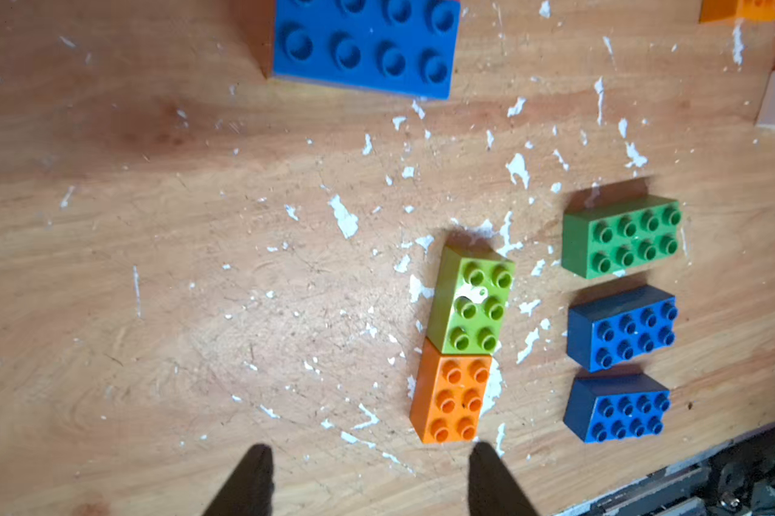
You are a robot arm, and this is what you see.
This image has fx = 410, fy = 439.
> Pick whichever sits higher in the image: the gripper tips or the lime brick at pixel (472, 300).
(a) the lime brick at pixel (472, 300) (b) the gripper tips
a
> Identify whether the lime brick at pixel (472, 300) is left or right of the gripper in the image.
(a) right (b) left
a
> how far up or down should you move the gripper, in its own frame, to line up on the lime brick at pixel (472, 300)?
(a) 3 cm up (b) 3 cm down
b
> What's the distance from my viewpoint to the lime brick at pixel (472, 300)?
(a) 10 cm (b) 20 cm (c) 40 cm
b
